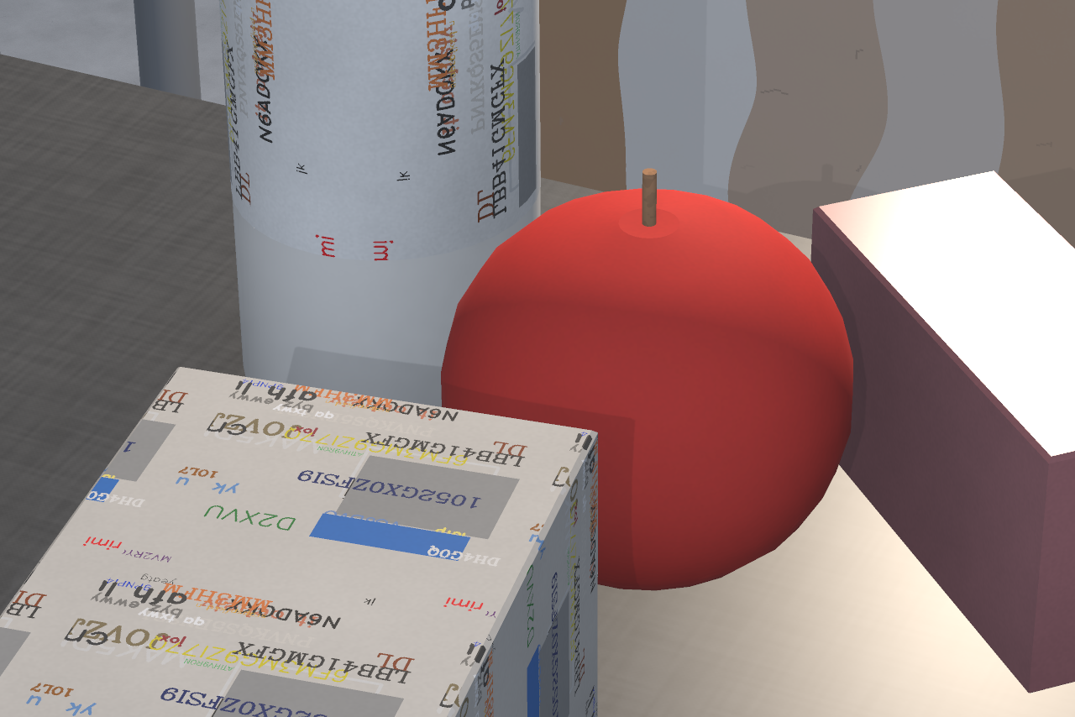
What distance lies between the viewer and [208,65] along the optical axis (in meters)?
2.312

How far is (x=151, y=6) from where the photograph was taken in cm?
153.6

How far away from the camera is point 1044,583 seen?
566 millimetres

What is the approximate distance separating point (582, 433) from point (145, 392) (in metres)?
0.167

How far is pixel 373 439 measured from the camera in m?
0.518

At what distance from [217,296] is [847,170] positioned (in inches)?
12.80

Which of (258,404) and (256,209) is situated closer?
(258,404)

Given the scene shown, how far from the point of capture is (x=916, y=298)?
1.954 ft

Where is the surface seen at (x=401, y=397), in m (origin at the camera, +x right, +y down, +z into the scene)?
(-0.026, 0.007, 0.643)

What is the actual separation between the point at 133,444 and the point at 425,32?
120 mm

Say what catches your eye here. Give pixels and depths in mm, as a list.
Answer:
- box [966, 400]: 578 mm

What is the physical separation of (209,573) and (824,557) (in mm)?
161

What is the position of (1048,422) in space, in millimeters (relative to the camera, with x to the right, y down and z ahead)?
(86, 11, 561)

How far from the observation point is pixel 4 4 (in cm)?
239.6

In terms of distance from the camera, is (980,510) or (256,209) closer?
(980,510)

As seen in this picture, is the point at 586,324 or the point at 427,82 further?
the point at 427,82

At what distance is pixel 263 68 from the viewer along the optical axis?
0.614 m

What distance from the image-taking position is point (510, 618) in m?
0.483
